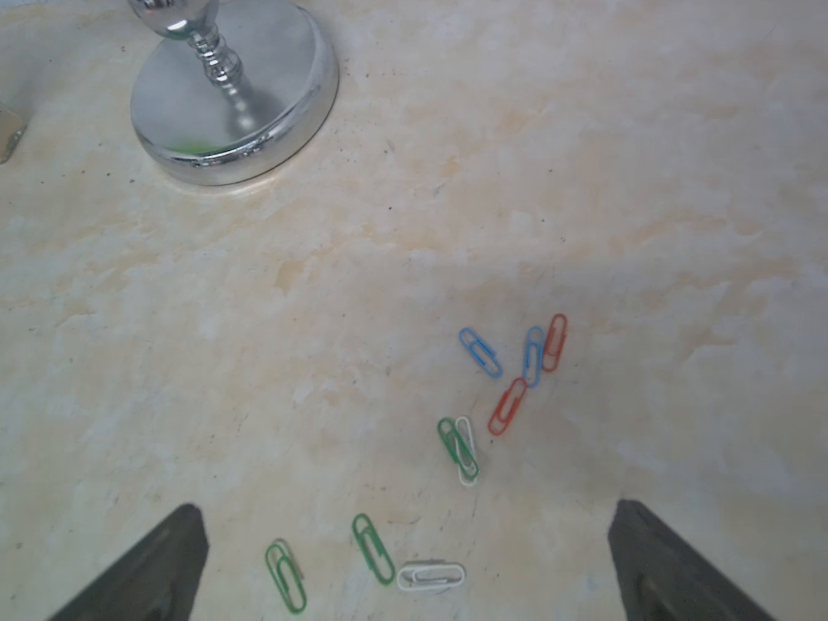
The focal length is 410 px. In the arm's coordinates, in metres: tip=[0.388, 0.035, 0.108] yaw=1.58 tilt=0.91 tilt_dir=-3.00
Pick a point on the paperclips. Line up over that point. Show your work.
Paperclips: at (461, 449)
Going straight down, the gripper lands at: (450, 498)
Gap right in the image ≈ 0.005 m
Gap up in the image ≈ 0.019 m
Image right, in the arm's axes = (cos(yaw), sin(yaw)) = (cos(1.58), sin(1.58)) = (-0.009, 1.000)
Image up, in the arm's axes = (-sin(yaw), cos(yaw)) = (-1.000, -0.009)
Move = gap right × image right + gap up × image up = 0.005 × (-0.009, 1.000) + 0.019 × (-1.000, -0.009) = (-0.019, 0.005) m
Goal = tip + move = (0.388, 0.035) + (-0.019, 0.005) = (0.369, 0.040) m
Length of the move = √((-0.019)² + 0.005²) = 0.01965 m
Lined up already (within 0.02 m)? 0.01965 < 0.02, so yes
